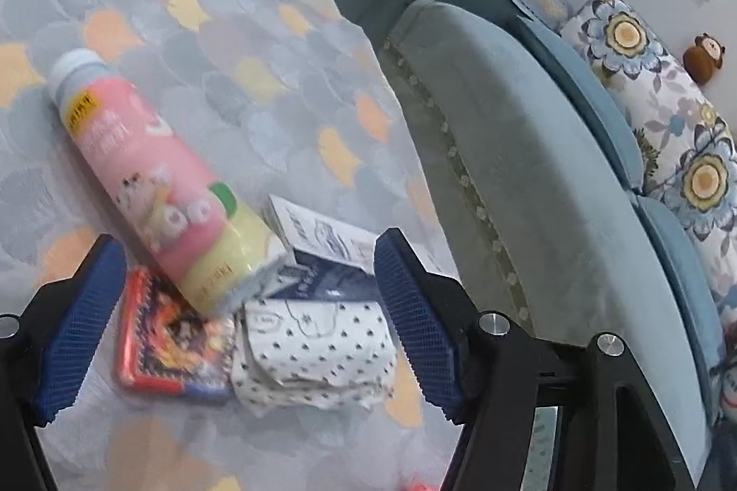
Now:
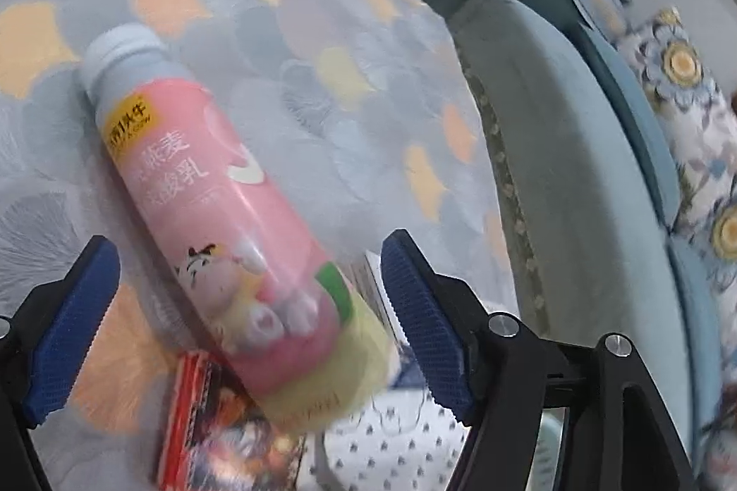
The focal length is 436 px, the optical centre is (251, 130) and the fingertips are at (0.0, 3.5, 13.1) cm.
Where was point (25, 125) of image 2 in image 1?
[10, 126]
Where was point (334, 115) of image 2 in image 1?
[250, 110]
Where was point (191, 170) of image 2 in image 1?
[122, 131]
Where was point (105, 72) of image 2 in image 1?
[63, 83]
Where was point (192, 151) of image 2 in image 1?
[122, 119]
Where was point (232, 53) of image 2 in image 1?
[161, 69]
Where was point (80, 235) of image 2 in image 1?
[54, 196]
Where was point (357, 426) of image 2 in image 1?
[278, 328]
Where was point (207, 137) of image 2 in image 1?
[132, 110]
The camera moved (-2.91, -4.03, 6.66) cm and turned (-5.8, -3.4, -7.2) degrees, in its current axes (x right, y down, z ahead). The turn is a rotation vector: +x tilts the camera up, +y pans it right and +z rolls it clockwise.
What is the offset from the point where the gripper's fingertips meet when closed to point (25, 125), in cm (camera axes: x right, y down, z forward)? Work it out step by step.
In image 1: (10, 126)
Lens distortion: too large to triangulate
Depth ≈ 16.5 cm
Right of the camera ≈ -9.5 cm
Down from the camera ≈ -0.2 cm
Offset = (right, down, depth) - fingertips = (-9.5, -0.2, 16.5) - (0.0, 3.5, 13.1) = (-9.5, -3.7, 3.4) cm
Would the fingertips close on that exact spot? no
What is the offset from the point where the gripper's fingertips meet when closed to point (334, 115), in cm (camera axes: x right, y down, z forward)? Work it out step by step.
In image 1: (250, 110)
Lens distortion: small
Corrected for the turn = (250, 110) rotated by (5.8, 3.4, 7.2) degrees = (281, 67)
Disparity in x = 281 - 334 = -53 px
Pixels from centre = 281 - 251 = 30 px
Depth = (focal length × move right - pixels from centre × move ahead) / disparity = (436 × (-2.91) - 30 × 6.66) / (-53) = (-1268.76 - 199.8) / (-53) = -1468.56 / (-53) = 27.7 cm
Right of the camera = (x - centre x) × depth / focal length = (334 - 251) × 27.7 / 436 = 5.3 cm
Down from the camera = (y - centre y) × depth / focal length = (115 - 130) × 27.7 / 436 = -1.0 cm
Offset = (right, down, depth) - fingertips = (5.3, -1.0, 27.7) - (0.0, 3.5, 13.1) = (5.3, -4.5, 14.6) cm
Would the fingertips close on that exact spot? no
